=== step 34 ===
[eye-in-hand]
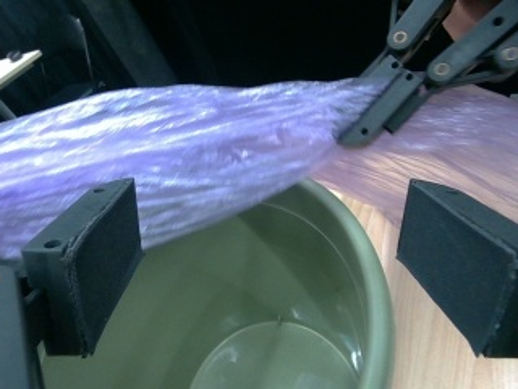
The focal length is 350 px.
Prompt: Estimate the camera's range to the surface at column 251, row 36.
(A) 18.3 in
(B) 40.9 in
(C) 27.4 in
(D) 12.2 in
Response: B

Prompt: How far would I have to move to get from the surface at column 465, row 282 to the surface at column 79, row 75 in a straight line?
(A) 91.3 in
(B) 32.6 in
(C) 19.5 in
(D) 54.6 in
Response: A

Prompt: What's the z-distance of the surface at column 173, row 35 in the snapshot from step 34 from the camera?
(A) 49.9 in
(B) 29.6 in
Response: A

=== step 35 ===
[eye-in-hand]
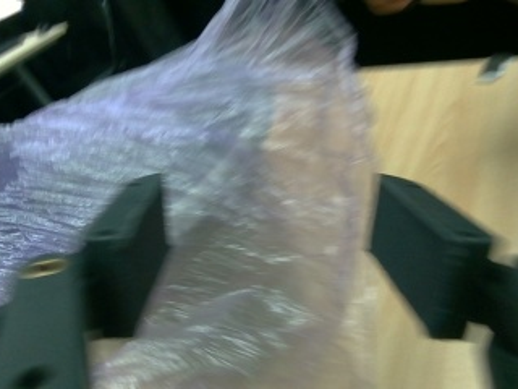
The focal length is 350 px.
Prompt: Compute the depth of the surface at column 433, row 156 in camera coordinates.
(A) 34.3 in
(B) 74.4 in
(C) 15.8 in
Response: C

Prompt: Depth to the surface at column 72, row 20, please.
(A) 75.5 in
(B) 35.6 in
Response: A

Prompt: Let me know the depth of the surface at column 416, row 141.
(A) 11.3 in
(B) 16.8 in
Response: B

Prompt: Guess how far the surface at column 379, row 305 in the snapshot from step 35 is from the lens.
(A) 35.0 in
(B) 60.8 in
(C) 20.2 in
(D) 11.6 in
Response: D

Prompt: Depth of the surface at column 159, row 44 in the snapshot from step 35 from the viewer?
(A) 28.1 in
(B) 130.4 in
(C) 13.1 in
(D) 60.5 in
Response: D

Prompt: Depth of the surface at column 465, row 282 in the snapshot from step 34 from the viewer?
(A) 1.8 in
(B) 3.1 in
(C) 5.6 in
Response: B

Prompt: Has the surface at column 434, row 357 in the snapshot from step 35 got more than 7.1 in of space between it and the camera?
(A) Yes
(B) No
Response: A

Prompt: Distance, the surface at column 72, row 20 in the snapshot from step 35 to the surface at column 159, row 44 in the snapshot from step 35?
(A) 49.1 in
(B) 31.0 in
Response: B

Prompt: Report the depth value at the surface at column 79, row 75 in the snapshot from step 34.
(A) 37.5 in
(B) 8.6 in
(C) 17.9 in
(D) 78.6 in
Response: D

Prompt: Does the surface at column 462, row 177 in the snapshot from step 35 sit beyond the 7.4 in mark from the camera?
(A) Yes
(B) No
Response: A

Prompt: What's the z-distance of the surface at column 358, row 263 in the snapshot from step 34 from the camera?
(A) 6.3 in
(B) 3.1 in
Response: A

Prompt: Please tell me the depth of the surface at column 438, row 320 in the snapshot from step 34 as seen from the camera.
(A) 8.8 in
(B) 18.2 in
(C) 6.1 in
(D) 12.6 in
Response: D

